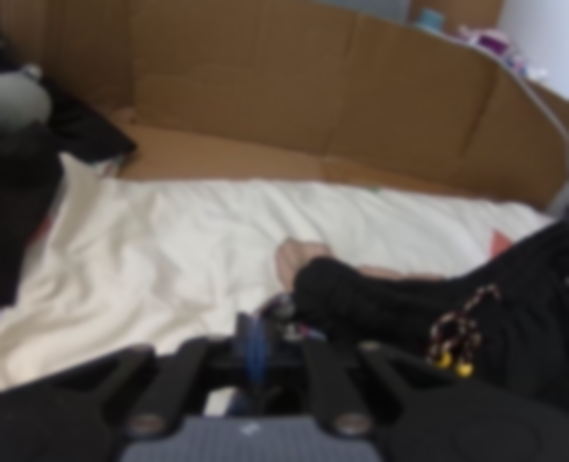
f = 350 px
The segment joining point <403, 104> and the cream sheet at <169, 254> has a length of 0.360 m.
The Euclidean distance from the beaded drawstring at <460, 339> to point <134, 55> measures 0.501 m.
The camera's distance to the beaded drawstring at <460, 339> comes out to 0.194 m.
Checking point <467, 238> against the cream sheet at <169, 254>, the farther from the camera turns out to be point <467, 238>.
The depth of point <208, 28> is 0.388 m.
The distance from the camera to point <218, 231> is 0.334 m.
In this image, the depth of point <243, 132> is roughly 0.493 m.
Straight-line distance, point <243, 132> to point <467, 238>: 0.346 m.
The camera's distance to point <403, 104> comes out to 0.437 m.
